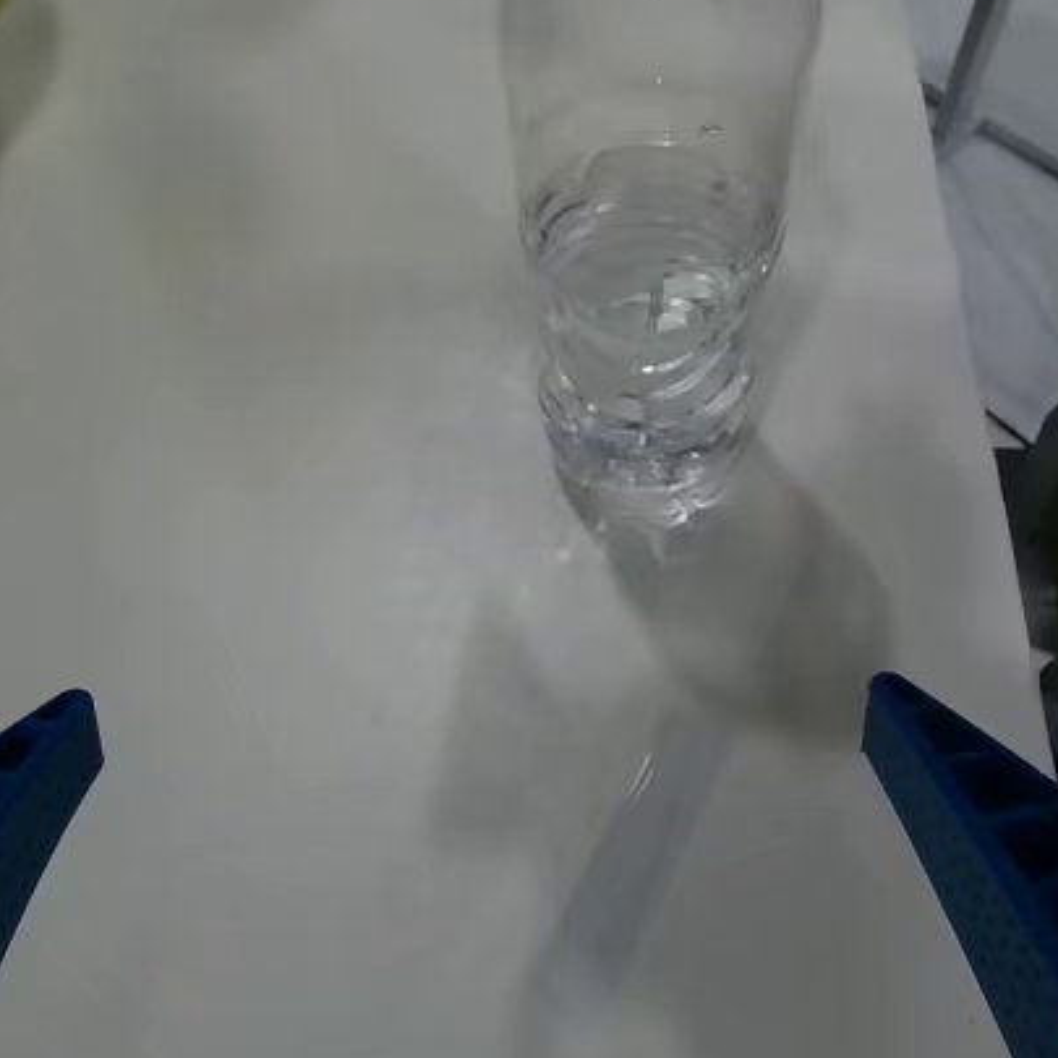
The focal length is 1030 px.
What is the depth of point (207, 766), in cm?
29.0
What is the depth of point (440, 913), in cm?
26.4
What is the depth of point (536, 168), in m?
0.215
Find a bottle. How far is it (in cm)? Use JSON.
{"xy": [659, 32], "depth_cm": 18.0}
